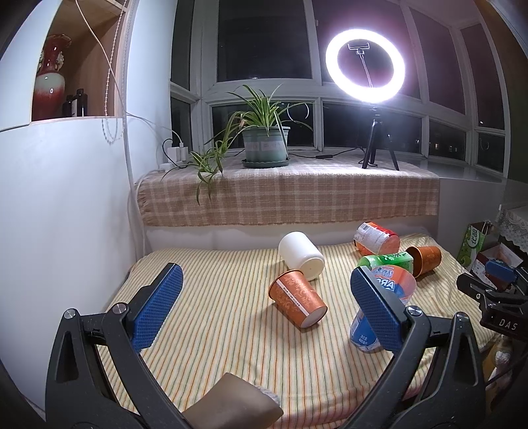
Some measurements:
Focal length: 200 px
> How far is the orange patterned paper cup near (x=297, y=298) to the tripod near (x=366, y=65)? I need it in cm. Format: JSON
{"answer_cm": 65.8}
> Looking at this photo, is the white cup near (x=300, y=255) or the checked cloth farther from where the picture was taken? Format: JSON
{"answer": "checked cloth"}
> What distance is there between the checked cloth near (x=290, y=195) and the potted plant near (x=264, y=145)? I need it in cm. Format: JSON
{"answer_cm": 16.6}
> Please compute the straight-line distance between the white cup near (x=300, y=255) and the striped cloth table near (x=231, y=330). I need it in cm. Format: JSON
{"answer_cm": 18.8}
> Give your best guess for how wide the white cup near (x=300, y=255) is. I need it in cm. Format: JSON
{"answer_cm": 6.9}
